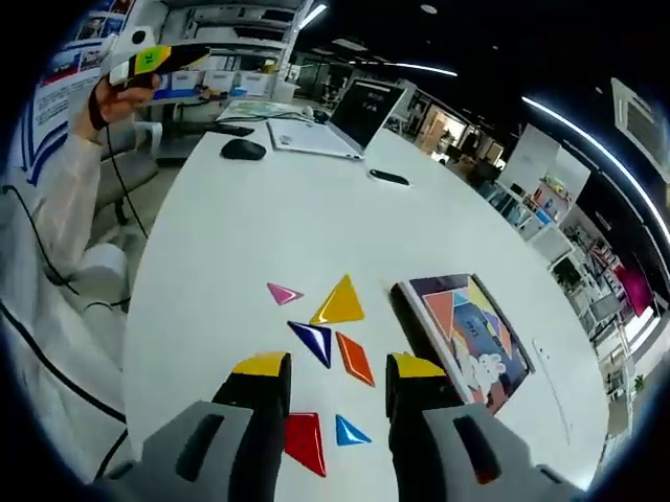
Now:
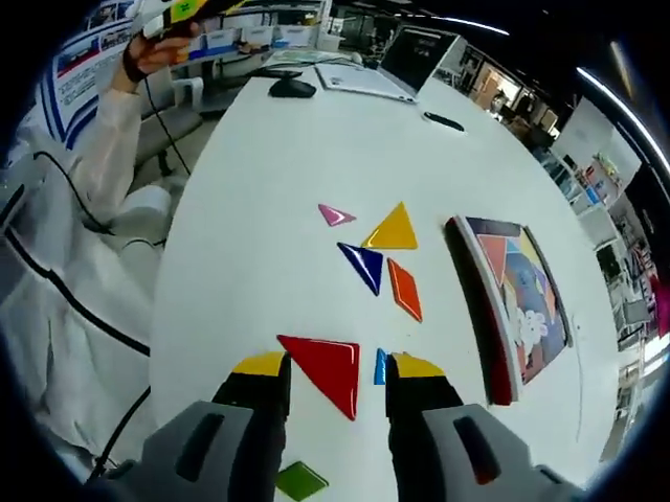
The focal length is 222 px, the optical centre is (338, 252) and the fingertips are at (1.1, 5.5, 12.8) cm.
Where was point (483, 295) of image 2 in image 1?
[432, 353]
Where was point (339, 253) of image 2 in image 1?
[290, 332]
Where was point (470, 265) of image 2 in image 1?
[417, 327]
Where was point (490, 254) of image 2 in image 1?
[437, 312]
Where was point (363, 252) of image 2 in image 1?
[312, 328]
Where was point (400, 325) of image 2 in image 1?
[354, 392]
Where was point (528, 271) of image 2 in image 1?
[478, 318]
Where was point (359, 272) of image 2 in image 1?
[310, 348]
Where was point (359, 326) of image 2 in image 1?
[315, 398]
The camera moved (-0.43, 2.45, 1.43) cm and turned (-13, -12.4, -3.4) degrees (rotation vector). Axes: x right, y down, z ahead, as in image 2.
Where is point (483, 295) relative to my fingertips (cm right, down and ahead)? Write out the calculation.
Match in image 1: (432, 353)
Lens distortion: too large to triangulate
Estimated depth ~ 17.5 cm
Right of the camera ~ 13.7 cm
Down from the camera ~ 4.1 cm
From the fingertips = (right, down, depth) - fingertips = (13.7, 4.1, 17.5) - (1.1, 5.5, 12.8) = (12.6, -1.4, 4.7) cm
Is that point where the fingertips would close? no
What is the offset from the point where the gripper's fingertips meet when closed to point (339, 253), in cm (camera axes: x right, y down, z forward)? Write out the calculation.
Match in image 1: (290, 332)
Lens distortion: too large to triangulate
Estimated depth ~ 18.9 cm
Right of the camera = (x - centre x) * depth / focal length = (339 - 338) * 18.9 / 222 = 0.1 cm
Down from the camera = (y - centre y) * depth / focal length = (253 - 252) * 18.9 / 222 = 0.1 cm
From the fingertips = (right, down, depth) - fingertips = (0.1, 0.1, 18.9) - (1.1, 5.5, 12.8) = (-1.0, -5.4, 6.1) cm
Is that point where the fingertips would close? no
